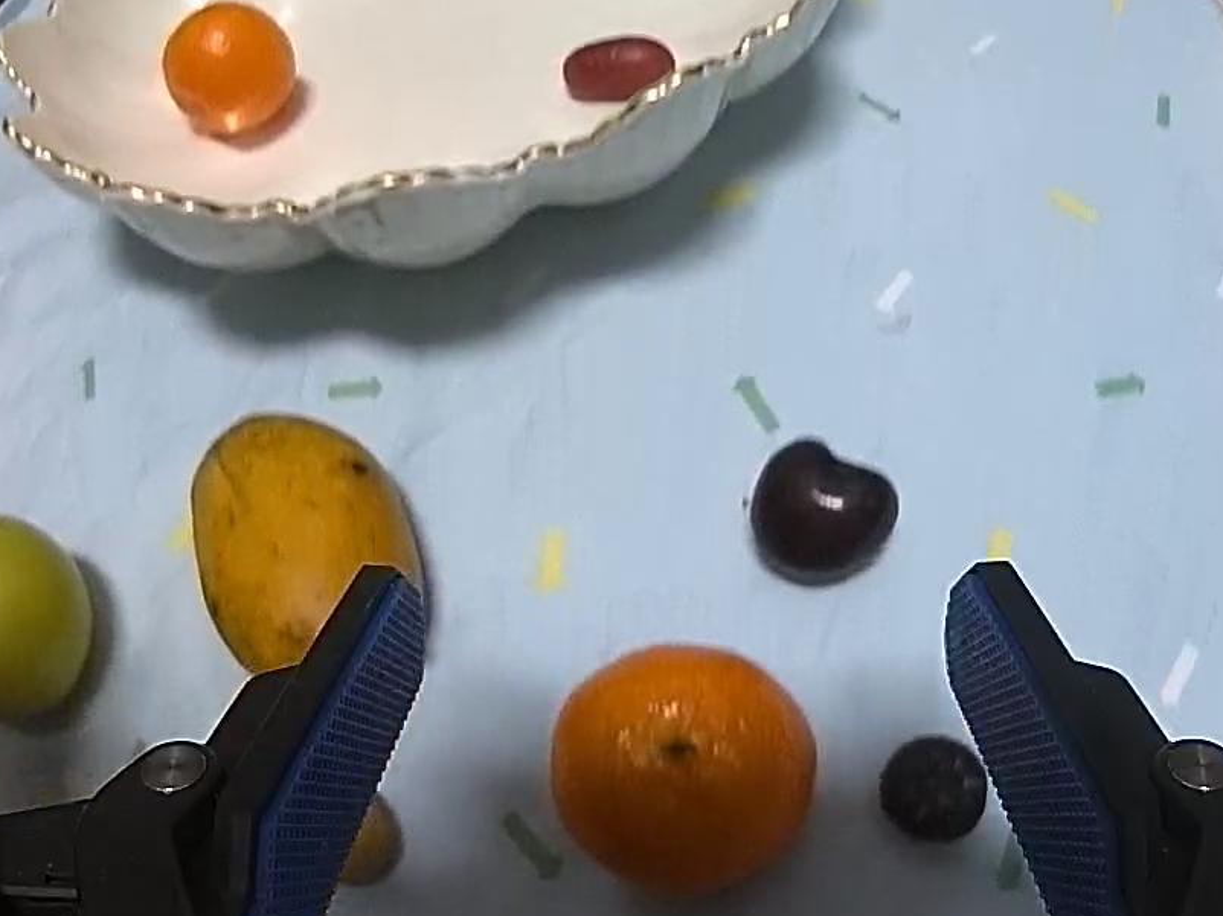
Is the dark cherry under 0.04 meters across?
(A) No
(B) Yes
(B)
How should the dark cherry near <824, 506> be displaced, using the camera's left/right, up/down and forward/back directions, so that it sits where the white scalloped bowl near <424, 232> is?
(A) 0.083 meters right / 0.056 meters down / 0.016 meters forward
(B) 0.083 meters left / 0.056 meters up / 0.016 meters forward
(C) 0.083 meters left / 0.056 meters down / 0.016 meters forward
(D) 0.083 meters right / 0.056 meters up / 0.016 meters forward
(B)
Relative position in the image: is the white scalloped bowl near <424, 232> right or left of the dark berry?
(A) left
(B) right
(A)
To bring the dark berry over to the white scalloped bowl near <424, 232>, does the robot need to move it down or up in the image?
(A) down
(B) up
(B)
